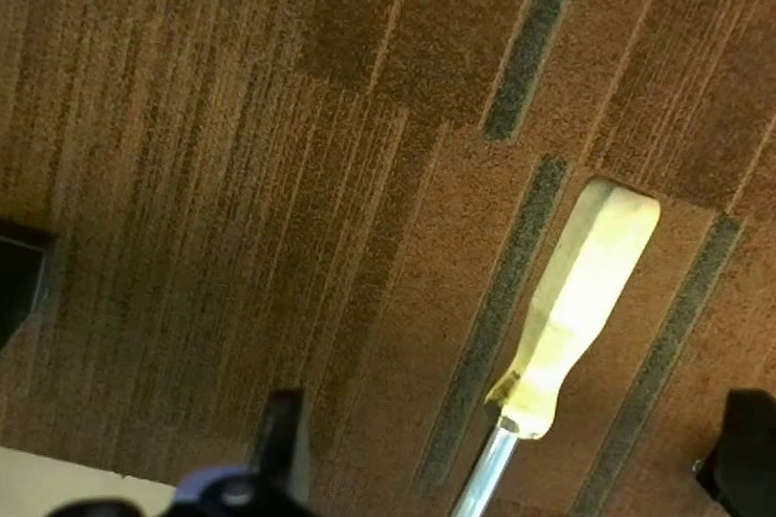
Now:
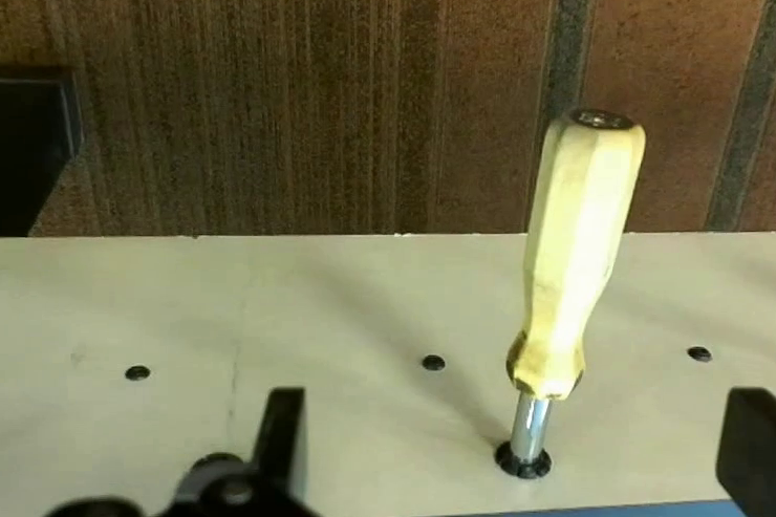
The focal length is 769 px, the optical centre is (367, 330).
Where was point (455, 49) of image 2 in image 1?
[394, 313]
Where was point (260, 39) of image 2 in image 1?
[232, 260]
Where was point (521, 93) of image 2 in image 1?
[440, 362]
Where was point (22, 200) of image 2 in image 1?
out of view
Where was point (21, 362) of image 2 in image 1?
out of view
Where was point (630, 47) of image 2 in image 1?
hidden
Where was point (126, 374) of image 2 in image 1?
out of view
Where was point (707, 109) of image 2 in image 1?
[589, 416]
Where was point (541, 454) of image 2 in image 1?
out of view
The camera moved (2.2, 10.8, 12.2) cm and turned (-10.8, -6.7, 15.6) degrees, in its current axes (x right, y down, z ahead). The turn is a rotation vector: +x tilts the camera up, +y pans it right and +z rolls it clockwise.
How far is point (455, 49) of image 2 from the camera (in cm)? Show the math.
Same point in image 1: (394, 313)
Lens distortion: small
With the camera's turn undone = (394, 313) rotated by (10.8, 6.7, -15.6) degrees = (460, 147)
Disparity in y = 147 − 49 = 98 px
Pixels from centre = 147 − 330 = -183 px
Depth = (focal length × move down − pixels from centre × move ahead) / disparity = (769 × 10.8 − (-183) × 12.2) / 98 = (8305.2 − (-2232.6)) / 98 = 10537.8 / 98 = 107.5 cm
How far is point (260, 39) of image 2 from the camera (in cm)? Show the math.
Same point in image 1: (232, 260)
Lens distortion: small
With the camera's turn undone = (232, 260) rotated by (10.8, 6.7, -15.6) degrees = (286, 141)
Disparity in y = 141 − 39 = 102 px
Pixels from centre = 141 − 330 = -189 px
Depth = (focal length × move down − pixels from centre × move ahead) / disparity = (769 × 10.8 − (-189) × 12.2) / 102 = (8305.2 − (-2305.8)) / 102 = 10611 / 102 = 104.0 cm
